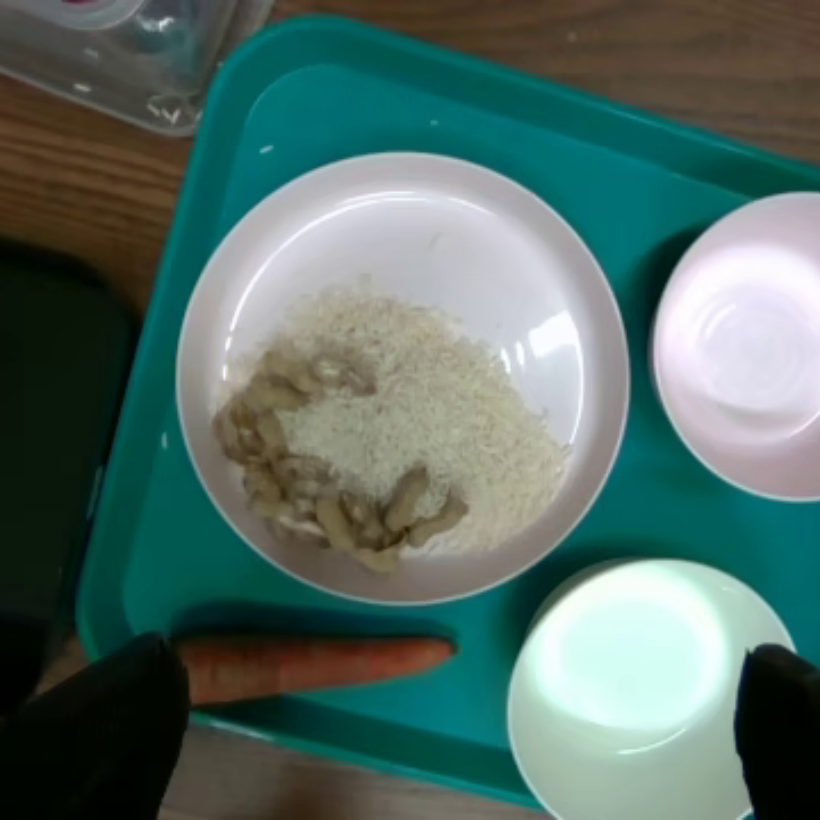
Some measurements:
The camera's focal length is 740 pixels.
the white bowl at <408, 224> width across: 18.5 centimetres
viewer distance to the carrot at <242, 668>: 30.2 centimetres
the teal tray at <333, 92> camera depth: 31.4 centimetres
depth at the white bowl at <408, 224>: 31.4 centimetres
